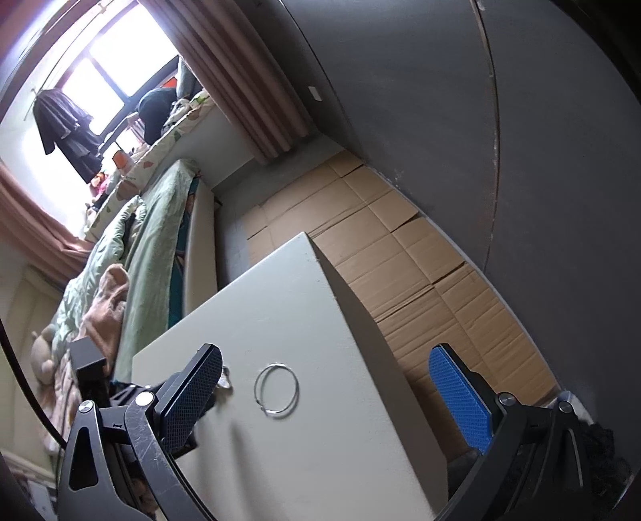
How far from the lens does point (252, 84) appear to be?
3.464 feet

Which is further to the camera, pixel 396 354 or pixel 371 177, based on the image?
pixel 371 177

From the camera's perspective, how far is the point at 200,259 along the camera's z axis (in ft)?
3.021

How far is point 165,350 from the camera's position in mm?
341

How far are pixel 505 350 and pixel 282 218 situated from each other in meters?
1.047

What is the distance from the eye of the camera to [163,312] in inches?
22.43

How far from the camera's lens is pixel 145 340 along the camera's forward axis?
456 mm

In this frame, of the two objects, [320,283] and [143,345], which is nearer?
[320,283]

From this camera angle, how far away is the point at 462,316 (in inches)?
22.71

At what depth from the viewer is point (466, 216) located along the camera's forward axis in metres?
0.533

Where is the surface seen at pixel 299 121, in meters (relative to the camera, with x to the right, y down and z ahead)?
(-0.158, -0.982, 1.347)

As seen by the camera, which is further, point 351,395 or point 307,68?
point 307,68

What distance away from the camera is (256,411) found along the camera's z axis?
22.1cm

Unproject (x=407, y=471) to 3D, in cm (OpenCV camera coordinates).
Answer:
(6.3, 14.6, 13.4)

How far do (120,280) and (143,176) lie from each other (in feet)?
3.838

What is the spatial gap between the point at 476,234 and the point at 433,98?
34.7 centimetres

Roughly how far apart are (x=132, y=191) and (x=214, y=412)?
5.893 feet
